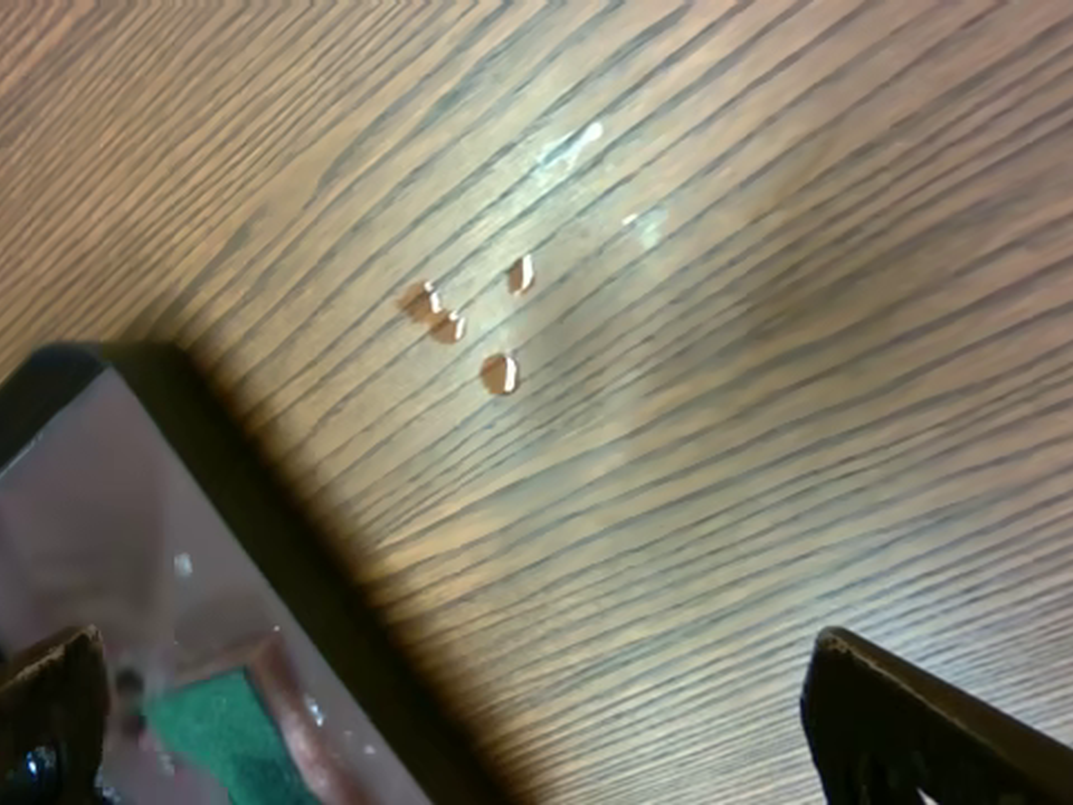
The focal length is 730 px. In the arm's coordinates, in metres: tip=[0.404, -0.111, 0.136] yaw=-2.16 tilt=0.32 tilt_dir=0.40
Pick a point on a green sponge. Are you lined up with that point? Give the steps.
Green sponge: at (209, 718)
Going straight down, the gripper lands at: (574, 404)
Gap right in the picture: about -0.124 m
Gap up in the picture: about -0.122 m
Picture right, in the arm's axes = (cos(yaw), sin(yaw)) = (cos(-2.16), sin(-2.16)) = (-0.556, -0.831)
Picture up, in the arm's axes = (-sin(yaw), cos(yaw)) = (0.831, -0.556)
Move = gap right * picture right + gap up * picture up = -0.124 * (-0.556, -0.831) + (-0.122) * (0.831, -0.556) = (-0.032, 0.171) m
Goal = tip + move = (0.404, -0.111) + (-0.032, 0.171) = (0.372, 0.060) m
Length of the move = sqrt((-0.032)^2 + 0.171^2) = 0.174 m
Lined up (within 0.02 m)? 0.174 >= 0.02, so no
